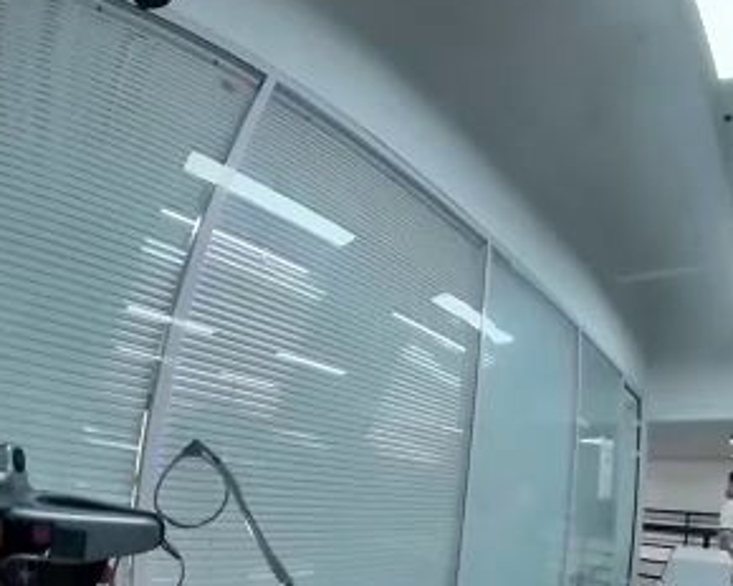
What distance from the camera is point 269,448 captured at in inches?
34.98

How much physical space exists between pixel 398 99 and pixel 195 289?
115.9 centimetres

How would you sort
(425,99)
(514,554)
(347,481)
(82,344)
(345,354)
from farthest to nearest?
(425,99) → (514,554) → (345,354) → (347,481) → (82,344)

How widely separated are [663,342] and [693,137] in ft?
7.911

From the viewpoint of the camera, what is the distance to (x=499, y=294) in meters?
1.730

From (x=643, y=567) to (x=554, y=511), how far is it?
112.79 inches

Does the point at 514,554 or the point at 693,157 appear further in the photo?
the point at 693,157

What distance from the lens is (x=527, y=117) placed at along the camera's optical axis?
2.450 m

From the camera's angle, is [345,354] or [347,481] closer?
[347,481]

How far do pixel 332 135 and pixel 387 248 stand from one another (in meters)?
0.424

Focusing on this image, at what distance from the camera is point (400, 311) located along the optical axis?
1308 millimetres

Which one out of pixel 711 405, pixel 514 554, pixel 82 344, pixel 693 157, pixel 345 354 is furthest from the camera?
pixel 711 405

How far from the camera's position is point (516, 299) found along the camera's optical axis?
183.9 cm

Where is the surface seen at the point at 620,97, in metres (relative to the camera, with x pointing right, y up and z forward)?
(1.481, 1.336, 2.110)

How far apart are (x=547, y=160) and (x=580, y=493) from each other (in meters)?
2.307

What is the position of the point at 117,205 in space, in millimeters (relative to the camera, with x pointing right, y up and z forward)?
(-571, 229, 867)

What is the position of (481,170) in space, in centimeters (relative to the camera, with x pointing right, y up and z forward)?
(54.2, 62.2, 189.0)

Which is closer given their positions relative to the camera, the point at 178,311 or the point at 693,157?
the point at 178,311

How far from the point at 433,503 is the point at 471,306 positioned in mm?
822

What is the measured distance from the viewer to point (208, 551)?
0.711m

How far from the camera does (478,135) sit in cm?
196.5

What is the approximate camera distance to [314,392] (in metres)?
1.017

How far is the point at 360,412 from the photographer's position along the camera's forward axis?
1.089 metres
